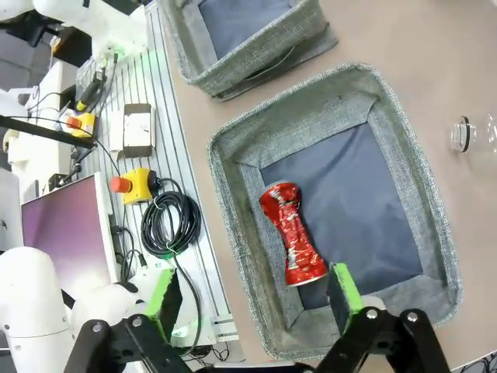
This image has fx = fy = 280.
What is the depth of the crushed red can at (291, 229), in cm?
32.8
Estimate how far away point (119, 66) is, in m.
0.783
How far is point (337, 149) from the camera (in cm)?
34.5
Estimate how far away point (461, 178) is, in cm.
27.5
